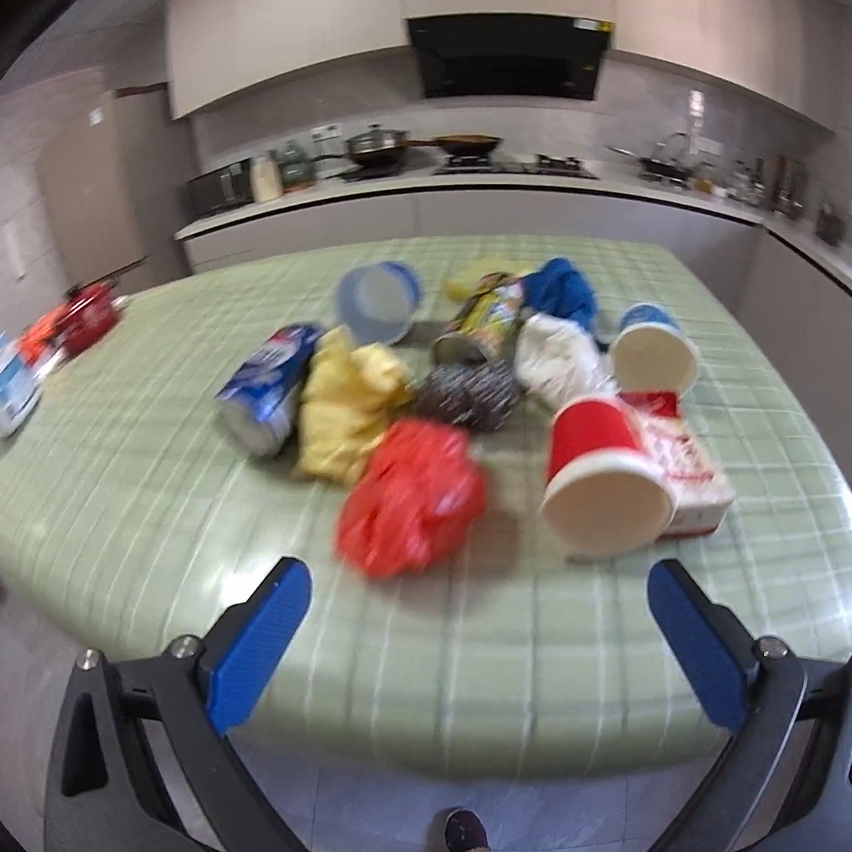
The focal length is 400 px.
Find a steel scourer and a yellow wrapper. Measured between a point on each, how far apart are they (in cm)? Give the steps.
Steel scourer: at (470, 394), depth ≈ 26.4 cm
Yellow wrapper: at (349, 407), depth ≈ 25.9 cm
Difference across the image ≈ 8.2 cm
Depth difference = 26.4 - 25.9 = 0.5 cm
Distance = sqrt(difference across the image^2 + depth difference^2) = sqrt(8.2^2 + 0.5^2) = 8.2 cm
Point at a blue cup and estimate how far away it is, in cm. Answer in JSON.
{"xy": [657, 351], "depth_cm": 26.7}
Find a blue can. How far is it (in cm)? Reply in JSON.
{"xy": [267, 394], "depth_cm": 23.8}
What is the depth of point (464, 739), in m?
0.149
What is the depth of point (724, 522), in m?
0.209
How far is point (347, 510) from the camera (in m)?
0.189
